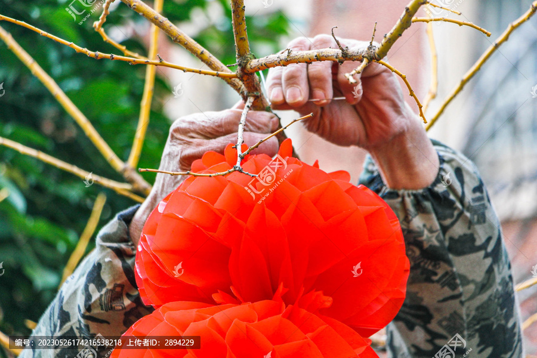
What length does the thin twig near (241, 155) have? [centimetres] Format: JSON Answer: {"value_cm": 16.8}
how big is the red paper lantern near (274, 241) lengthwise
[centimetres] Format: JSON Answer: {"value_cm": 24.6}
Camera distance of the red paper lantern near (274, 241)? [centimetres] Format: JSON Answer: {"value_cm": 60.3}
